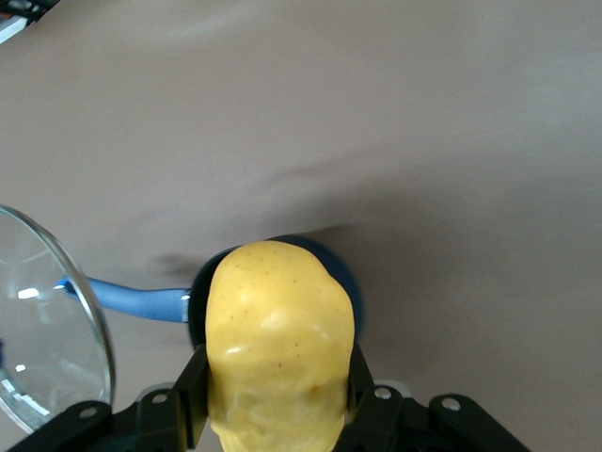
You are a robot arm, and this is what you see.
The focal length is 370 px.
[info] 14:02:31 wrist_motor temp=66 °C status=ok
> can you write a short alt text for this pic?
robot gripper with a lumpy yellow object
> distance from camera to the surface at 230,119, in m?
0.404 meters
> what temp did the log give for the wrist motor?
66 °C
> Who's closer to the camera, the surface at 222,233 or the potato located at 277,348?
The potato located at 277,348
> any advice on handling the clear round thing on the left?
treat it as if it's breakable and grip it gently, since it looks like glass.
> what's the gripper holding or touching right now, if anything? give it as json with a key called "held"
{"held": "yellow potato-like object"}
